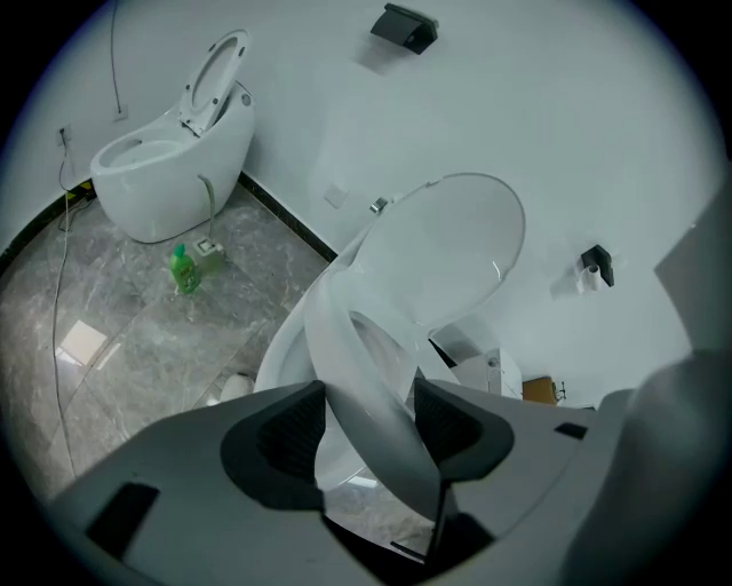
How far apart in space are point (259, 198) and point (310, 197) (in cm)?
41.3

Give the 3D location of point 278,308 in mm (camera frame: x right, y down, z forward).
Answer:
(-389, 61, 706)

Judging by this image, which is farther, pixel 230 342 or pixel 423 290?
pixel 230 342

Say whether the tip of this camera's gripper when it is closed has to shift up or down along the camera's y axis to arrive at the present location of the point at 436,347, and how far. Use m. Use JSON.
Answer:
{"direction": "down", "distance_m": 0.302}

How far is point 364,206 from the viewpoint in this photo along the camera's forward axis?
70.9 centimetres

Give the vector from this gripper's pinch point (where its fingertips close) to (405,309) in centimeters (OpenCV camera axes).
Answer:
(10.4, -0.8, 39.3)

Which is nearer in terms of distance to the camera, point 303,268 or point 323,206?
point 323,206

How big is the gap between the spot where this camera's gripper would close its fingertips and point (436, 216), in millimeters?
363

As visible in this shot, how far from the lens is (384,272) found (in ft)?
1.497

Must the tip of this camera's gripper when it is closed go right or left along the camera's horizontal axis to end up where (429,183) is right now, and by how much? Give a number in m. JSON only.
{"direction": "right", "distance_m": 0.123}

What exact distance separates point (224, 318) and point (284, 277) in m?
0.328

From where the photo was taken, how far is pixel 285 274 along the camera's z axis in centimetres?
80.0

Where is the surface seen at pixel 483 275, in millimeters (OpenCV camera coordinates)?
(292, -48, 388)

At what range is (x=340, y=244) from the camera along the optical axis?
88.2 cm

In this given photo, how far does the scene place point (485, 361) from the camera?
2.327 ft

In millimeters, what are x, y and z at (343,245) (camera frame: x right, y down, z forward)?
(-124, -256, 878)

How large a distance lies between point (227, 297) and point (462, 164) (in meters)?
1.016

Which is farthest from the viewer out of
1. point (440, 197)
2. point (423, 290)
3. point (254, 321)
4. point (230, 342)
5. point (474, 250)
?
point (254, 321)

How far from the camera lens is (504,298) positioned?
0.695 metres

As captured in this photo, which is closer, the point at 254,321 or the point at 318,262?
the point at 254,321

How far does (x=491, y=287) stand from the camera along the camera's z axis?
1.294 feet

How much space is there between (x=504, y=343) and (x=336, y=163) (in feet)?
4.231

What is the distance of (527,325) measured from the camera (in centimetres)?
71.4

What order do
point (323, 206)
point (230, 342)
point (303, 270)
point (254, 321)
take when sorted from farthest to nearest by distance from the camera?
point (303, 270) > point (323, 206) > point (254, 321) > point (230, 342)

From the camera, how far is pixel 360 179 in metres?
0.637

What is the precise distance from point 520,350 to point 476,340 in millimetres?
306

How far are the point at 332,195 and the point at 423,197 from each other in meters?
0.544
